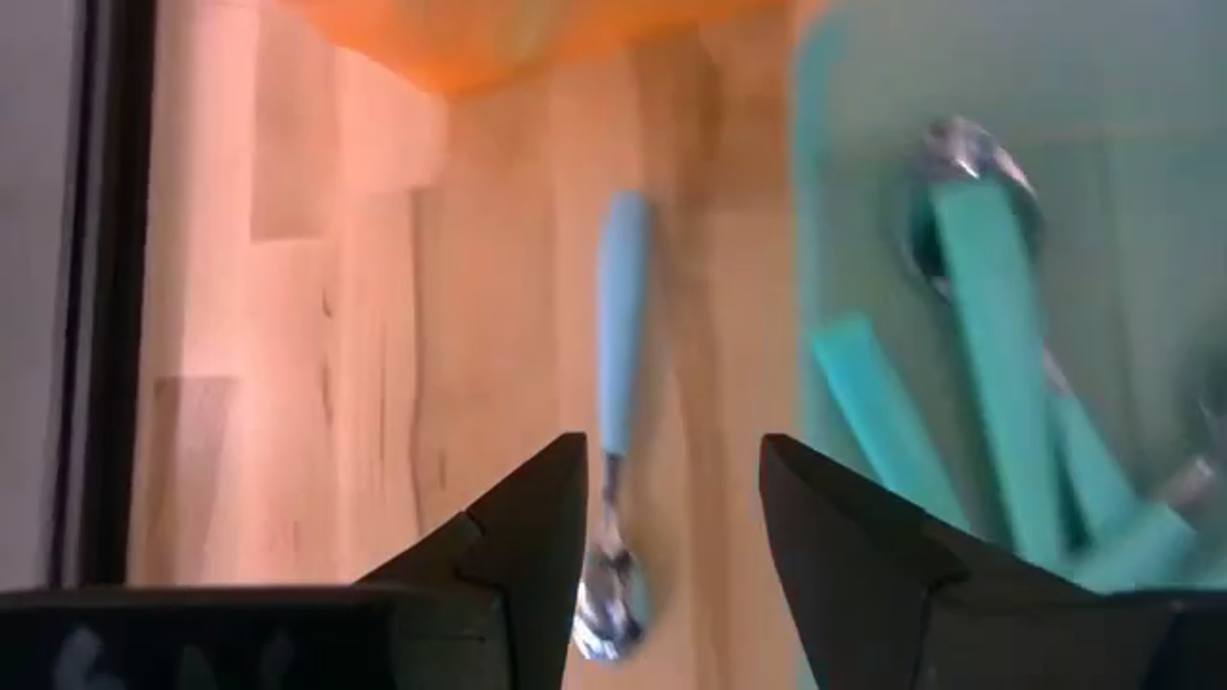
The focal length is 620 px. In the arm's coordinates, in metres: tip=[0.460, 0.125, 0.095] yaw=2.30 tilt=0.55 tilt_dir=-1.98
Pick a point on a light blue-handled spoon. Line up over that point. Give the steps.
Light blue-handled spoon: at (618, 384)
Where the gripper would land: (727, 451)
Offset right in the image ≈ -0.035 m
Offset up in the image ≈ 0.022 m
Image right, in the arm's axes = (cos(yaw), sin(yaw)) = (cos(2.30), sin(2.30)) = (-0.666, 0.746)
Image up, in the arm's axes = (-sin(yaw), cos(yaw)) = (-0.746, -0.666)
Move = offset right × image right + offset up × image up = -0.035 × (-0.666, 0.746) + 0.022 × (-0.746, -0.666) = (0.007, -0.041) m
Target = tip + move = (0.460, 0.125) + (0.007, -0.041) = (0.467, 0.084) m
Length of the move = √(0.007² + (-0.041)²) = 0.042 m
Already lined up (within 0.02 m)? 0.042 ≥ 0.02, so no
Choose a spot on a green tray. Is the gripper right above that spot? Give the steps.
Green tray: at (842, 229)
Where the gripper would land: (727, 451)
Offset right in the image ≈ 0.040 m
Offset up in the image ≈ 0.072 m
Image right, in the arm's axes = (cos(yaw), sin(yaw)) = (cos(2.30), sin(2.30)) = (-0.666, 0.746)
Image up, in the arm's axes = (-sin(yaw), cos(yaw)) = (-0.746, -0.666)
Move = offset right × image right + offset up × image up = 0.040 × (-0.666, 0.746) + 0.072 × (-0.746, -0.666) = (-0.080, -0.018) m
Target = tip + move = (0.460, 0.125) + (-0.080, -0.018) = (0.380, 0.107) m
Length of the move = √((-0.080)² + (-0.018)²) = 0.082 m
Lined up (within 0.02 m)? 0.082 ≥ 0.02, so no
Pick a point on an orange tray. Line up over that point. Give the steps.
Orange tray: at (518, 35)
Where the gripper would land: (727, 451)
Offset right in the image ≈ -0.071 m
Offset up in the image ≈ 0.153 m
Image right, in the arm's axes = (cos(yaw), sin(yaw)) = (cos(2.30), sin(2.30)) = (-0.666, 0.746)
Image up, in the arm's axes = (-sin(yaw), cos(yaw)) = (-0.746, -0.666)
Move = offset right × image right + offset up × image up = -0.071 × (-0.666, 0.746) + 0.153 × (-0.746, -0.666) = (-0.067, -0.155) m
Target = tip + move = (0.460, 0.125) + (-0.067, -0.155) = (0.393, -0.030) m
Length of the move = √((-0.067)² + (-0.155)²) = 0.169 m
Already lined up (within 0.02 m)? 0.169 ≥ 0.02, so no
